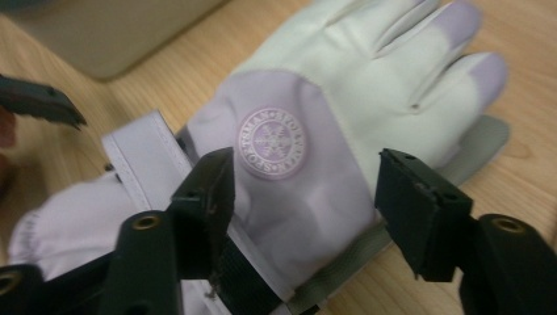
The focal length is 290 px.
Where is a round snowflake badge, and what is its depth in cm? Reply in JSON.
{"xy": [271, 137], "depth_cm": 11.5}
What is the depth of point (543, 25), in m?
0.20
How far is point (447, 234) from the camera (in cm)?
6.7
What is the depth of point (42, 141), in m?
0.22
